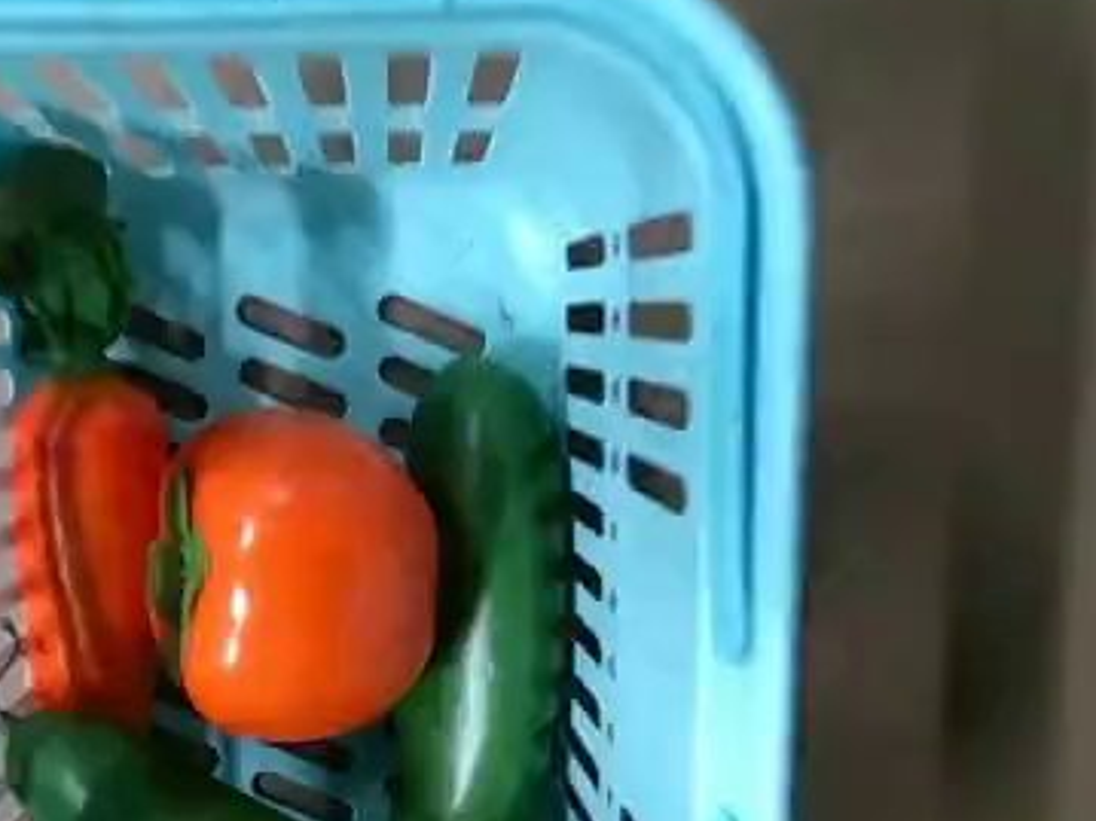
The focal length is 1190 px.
Looking at this photo, is the basket or the carrot farther from where the picture was taken?
carrot

In this picture, how far from the camera is the tomato (centimeters)? Number only.
27.3

Grasp planning: width of the tomato (centimeters)? Number only.
7.5

Could you tell me how far apart the tomato at (297, 578) and the carrot at (87, 553) really are (centimeters)? Number only.
7.4

